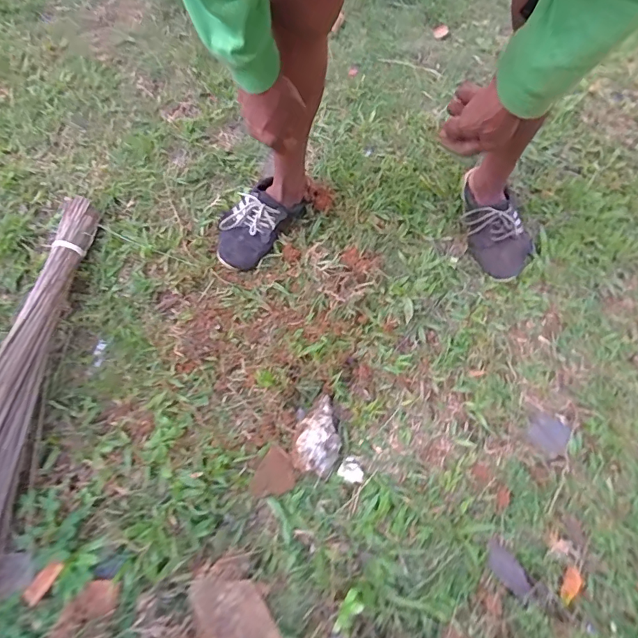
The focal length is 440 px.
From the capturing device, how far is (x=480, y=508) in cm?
73.1

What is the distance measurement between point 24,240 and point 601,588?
1.161 m

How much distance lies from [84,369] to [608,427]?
93.2 centimetres

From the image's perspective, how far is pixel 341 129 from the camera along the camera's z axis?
0.997 meters

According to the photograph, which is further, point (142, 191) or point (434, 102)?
point (434, 102)

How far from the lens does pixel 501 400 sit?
2.609ft

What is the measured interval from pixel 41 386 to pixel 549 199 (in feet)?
3.369

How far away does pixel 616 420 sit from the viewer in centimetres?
78.7

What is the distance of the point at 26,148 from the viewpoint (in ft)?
3.036

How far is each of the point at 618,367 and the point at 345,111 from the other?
0.787m

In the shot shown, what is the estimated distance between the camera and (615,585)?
2.224ft

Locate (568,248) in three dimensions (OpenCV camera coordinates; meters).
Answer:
(0.509, -0.144, 0.891)

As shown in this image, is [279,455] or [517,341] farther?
[517,341]

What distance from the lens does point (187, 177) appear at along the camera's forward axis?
0.906m

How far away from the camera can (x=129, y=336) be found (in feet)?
2.550

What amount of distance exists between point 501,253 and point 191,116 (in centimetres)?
72.3

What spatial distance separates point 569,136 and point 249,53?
841 mm

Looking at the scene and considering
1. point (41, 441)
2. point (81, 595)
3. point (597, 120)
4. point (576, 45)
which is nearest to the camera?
point (576, 45)

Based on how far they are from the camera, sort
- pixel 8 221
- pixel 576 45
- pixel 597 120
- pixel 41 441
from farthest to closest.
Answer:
pixel 597 120
pixel 8 221
pixel 41 441
pixel 576 45

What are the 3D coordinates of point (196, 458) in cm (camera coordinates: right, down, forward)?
(-20.1, 23.0, 71.9)

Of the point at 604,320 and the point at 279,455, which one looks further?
the point at 604,320

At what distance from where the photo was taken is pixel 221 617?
1.963ft

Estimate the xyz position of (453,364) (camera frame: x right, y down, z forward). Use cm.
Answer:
(25.5, 8.6, 82.6)
